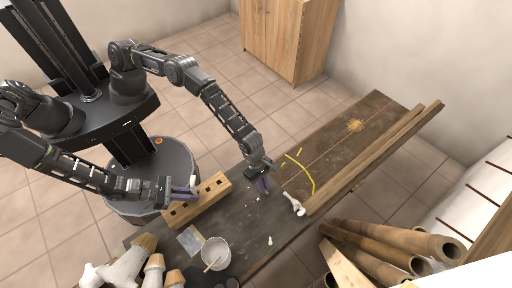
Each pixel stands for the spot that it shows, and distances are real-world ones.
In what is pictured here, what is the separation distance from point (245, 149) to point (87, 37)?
252.6 centimetres

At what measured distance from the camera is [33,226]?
1655mm

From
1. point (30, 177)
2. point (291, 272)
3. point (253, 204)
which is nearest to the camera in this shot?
point (253, 204)

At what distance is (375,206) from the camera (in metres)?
1.692

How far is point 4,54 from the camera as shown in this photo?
2131 mm

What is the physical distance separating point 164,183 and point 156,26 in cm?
251.9

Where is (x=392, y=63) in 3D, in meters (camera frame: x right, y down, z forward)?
(1.030, -0.607, 1.882)

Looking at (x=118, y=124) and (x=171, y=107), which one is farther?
(x=171, y=107)

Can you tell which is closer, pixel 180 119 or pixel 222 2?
pixel 180 119

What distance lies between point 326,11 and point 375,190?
55.11 inches

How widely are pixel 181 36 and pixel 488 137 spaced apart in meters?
2.996

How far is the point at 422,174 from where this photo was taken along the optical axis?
182.7cm

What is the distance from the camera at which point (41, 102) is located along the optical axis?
2.887ft

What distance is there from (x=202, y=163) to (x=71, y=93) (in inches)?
38.68

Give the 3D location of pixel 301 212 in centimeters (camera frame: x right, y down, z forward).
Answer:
(17.1, 25.8, 93.8)

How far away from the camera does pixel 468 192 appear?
4.058 ft

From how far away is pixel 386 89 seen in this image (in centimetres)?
203.8

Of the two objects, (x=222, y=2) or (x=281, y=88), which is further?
(x=222, y=2)

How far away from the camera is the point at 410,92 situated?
6.194 feet

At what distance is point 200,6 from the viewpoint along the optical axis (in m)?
2.953

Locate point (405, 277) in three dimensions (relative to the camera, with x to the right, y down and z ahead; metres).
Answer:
(0.415, 0.371, 0.692)

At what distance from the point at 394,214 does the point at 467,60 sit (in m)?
1.044

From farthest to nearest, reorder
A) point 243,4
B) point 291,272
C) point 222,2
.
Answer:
point 222,2, point 243,4, point 291,272
